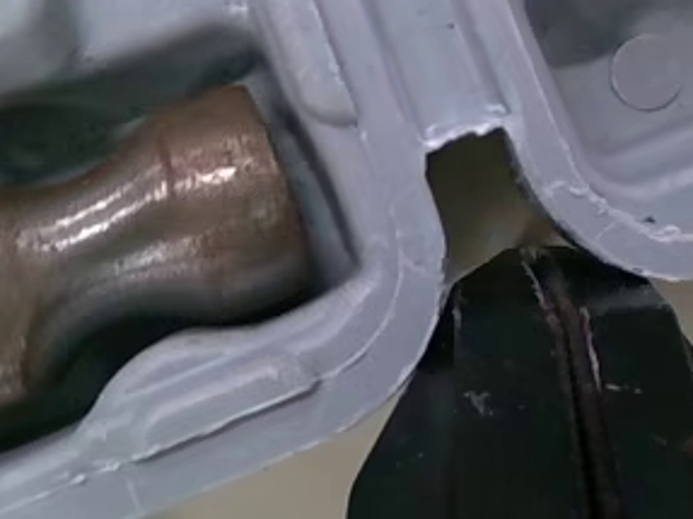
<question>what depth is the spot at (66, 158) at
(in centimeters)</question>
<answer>Approx. 9 centimeters.</answer>
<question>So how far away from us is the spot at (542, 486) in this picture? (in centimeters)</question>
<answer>Approx. 6 centimeters.</answer>
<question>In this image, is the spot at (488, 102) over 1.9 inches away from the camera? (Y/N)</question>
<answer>Y.</answer>
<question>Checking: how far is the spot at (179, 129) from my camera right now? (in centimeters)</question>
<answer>Approx. 8 centimeters.</answer>
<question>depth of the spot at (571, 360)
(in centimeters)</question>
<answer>Approx. 8 centimeters.</answer>
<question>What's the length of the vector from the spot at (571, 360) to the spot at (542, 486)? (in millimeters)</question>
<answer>Approx. 17 millimeters.</answer>
